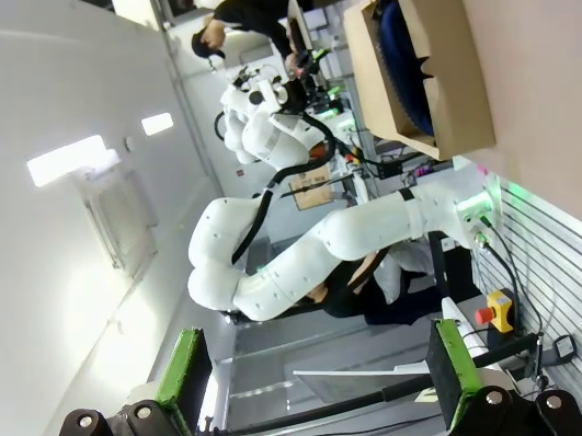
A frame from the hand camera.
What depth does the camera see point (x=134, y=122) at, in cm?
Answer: It's roughly 372.9 centimetres from the lens.
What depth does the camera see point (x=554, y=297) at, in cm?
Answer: It's roughly 63.5 centimetres from the lens.
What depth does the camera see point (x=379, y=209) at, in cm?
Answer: It's roughly 85.2 centimetres from the lens.
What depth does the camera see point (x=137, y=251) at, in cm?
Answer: It's roughly 309.7 centimetres from the lens.
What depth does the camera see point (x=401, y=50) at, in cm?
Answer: It's roughly 47.2 centimetres from the lens.
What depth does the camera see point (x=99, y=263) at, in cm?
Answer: It's roughly 251.4 centimetres from the lens.
